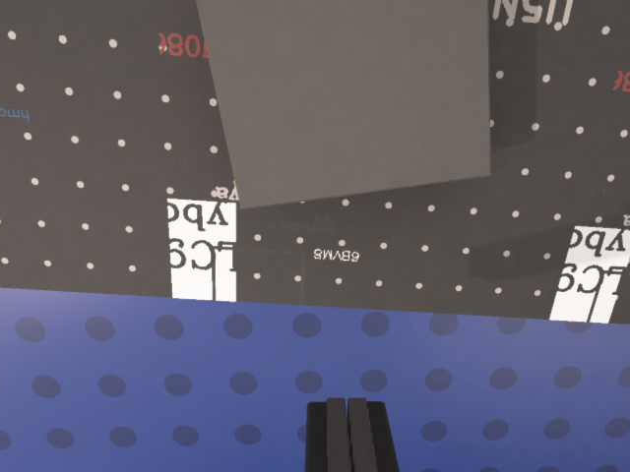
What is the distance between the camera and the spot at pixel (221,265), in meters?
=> Roughly 0.229 meters.
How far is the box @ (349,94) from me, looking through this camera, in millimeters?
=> Roughly 163 millimeters.
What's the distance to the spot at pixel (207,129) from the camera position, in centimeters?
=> Roughly 20.5 centimeters.
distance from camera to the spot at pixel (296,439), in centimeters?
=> Roughly 26.8 centimeters.
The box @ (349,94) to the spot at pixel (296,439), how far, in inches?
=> Roughly 8.2 inches.
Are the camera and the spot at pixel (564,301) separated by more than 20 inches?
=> Nope.
